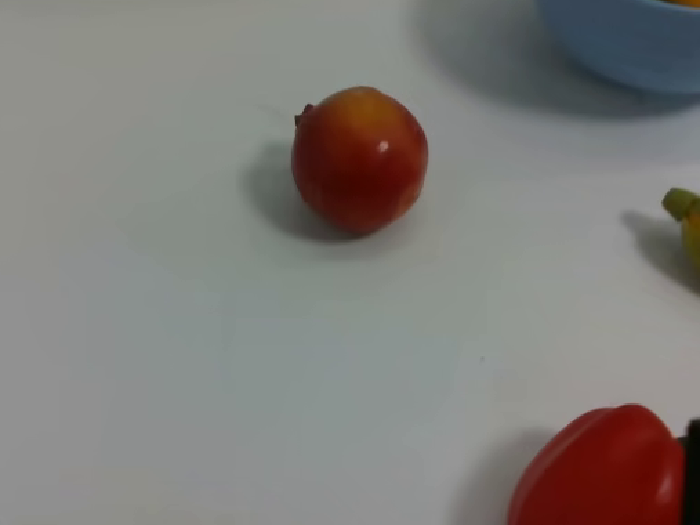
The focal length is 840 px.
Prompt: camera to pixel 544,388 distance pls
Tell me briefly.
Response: It's about 401 mm away.

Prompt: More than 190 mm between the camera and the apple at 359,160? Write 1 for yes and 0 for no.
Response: 1

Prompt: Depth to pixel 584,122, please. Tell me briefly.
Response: Approximately 532 mm.

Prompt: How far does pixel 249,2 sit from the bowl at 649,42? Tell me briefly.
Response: Just about 286 mm.

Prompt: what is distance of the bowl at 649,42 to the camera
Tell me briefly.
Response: Estimated at 463 mm.

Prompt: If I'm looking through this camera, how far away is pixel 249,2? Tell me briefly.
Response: Maybe 611 mm.

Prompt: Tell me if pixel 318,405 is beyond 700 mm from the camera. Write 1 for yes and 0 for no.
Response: 0

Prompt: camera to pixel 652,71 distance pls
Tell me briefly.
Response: Maybe 485 mm.

